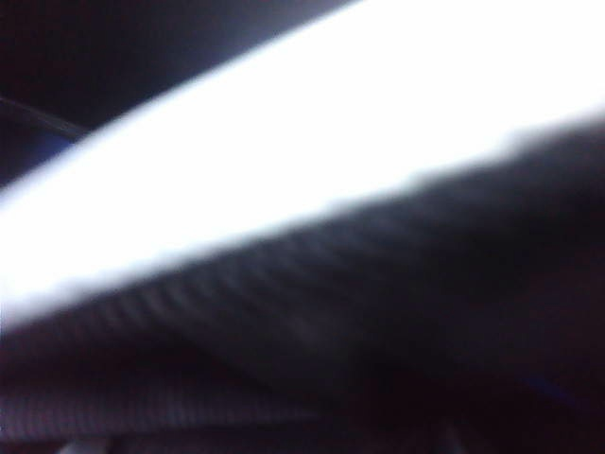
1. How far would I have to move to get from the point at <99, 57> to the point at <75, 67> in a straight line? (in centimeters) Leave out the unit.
1.6
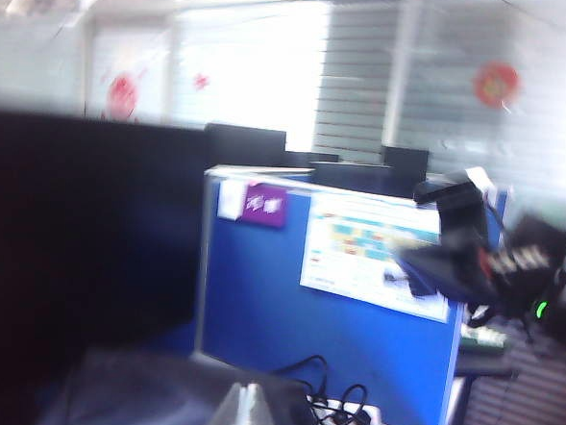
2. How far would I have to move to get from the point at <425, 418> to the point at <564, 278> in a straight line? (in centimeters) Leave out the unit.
47.5
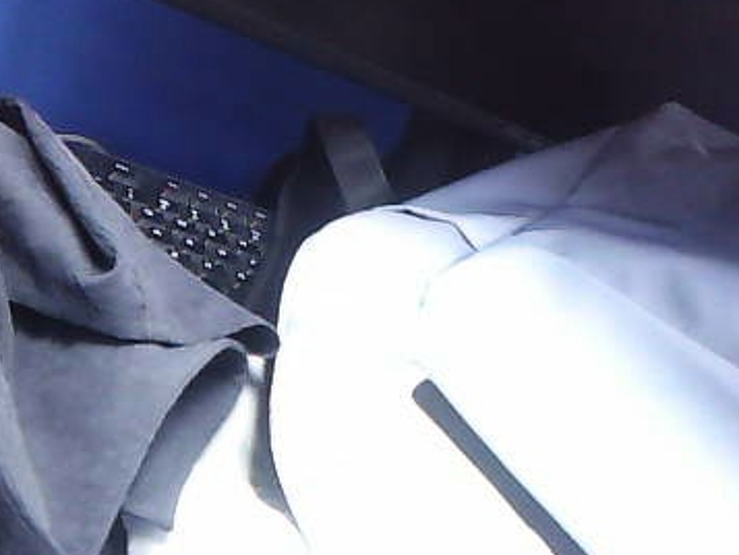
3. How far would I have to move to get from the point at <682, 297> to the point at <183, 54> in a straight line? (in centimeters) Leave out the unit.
37.4
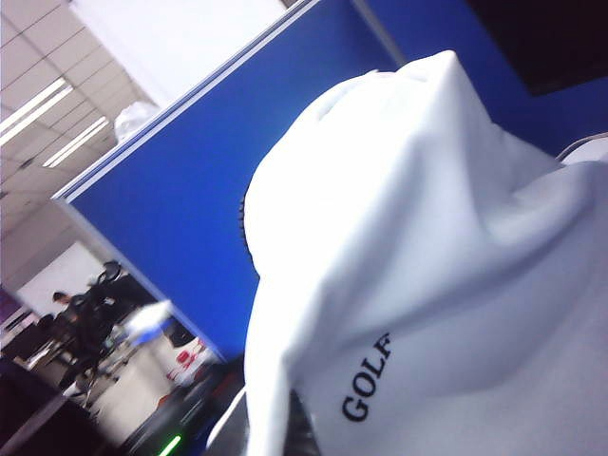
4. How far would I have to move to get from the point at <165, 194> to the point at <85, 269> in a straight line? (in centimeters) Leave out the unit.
352.8
